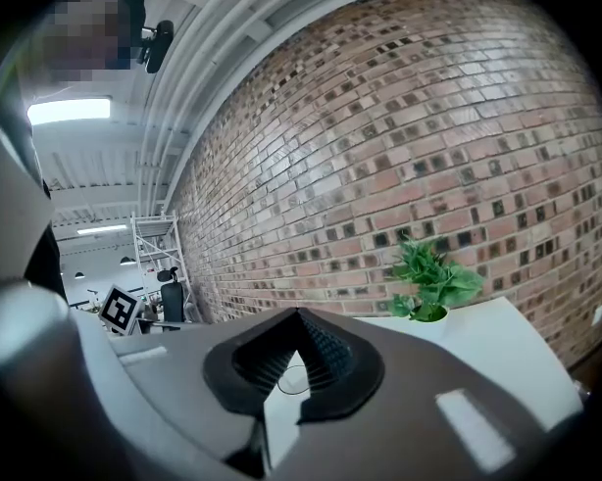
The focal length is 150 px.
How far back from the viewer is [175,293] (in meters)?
1.159

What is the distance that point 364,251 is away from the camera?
1.603ft

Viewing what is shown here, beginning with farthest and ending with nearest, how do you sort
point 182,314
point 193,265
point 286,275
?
point 193,265
point 182,314
point 286,275

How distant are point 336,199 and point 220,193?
847 millimetres

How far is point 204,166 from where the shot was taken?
106.5cm

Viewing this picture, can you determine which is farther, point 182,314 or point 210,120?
point 182,314

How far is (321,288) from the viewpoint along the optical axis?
23.83 inches

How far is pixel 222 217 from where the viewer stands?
3.176ft

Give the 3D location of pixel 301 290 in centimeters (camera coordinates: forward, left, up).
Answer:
(66.6, -0.3, -23.2)

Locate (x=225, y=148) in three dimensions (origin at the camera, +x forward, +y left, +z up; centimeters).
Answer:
(85.6, 51.7, 63.6)

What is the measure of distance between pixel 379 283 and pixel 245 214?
0.746 m

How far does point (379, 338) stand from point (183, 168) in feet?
7.257

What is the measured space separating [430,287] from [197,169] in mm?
1742

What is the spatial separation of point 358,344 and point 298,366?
17.25 inches

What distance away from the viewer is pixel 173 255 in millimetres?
1738

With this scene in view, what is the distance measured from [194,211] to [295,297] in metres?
1.317

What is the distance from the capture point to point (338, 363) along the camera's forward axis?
63 mm

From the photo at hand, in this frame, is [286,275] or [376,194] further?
[286,275]

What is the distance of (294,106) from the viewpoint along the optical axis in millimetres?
537

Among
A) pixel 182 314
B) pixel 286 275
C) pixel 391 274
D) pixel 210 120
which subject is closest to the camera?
pixel 391 274

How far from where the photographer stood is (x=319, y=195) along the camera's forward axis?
0.550 metres

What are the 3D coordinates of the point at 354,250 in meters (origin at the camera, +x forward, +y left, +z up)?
(0.507, -0.189, -0.035)
